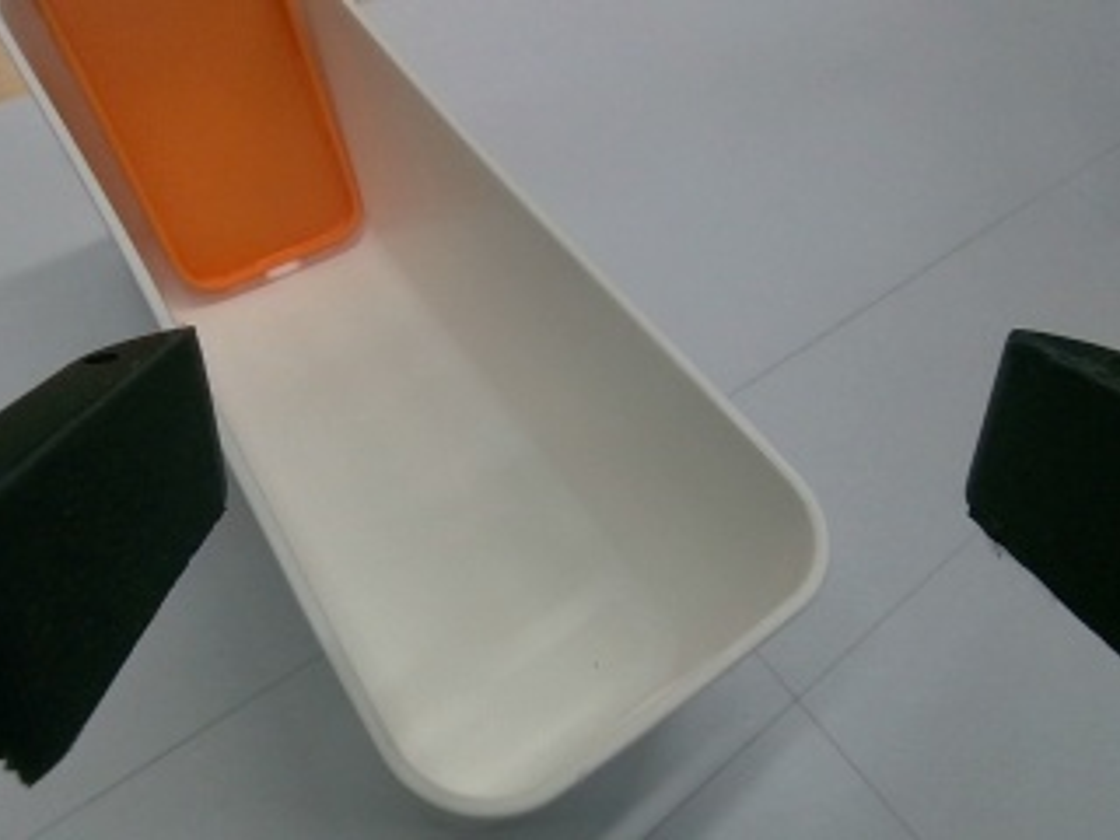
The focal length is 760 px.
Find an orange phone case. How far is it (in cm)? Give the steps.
Position in the image: (194, 68)
Edge pixels: (117, 153), (317, 67)
Size in the image = √((317 − 117)² + (153 − 67)²) = 218 px
True size ≈ 7.4 cm
Depth = focal length × true size / size in the image = 760 × 7.4 / 218 = 25.8 cm
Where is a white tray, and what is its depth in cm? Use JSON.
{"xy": [544, 526], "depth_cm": 24.7}
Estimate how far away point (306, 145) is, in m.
0.284
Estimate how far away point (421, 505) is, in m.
0.247
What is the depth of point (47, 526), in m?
0.062
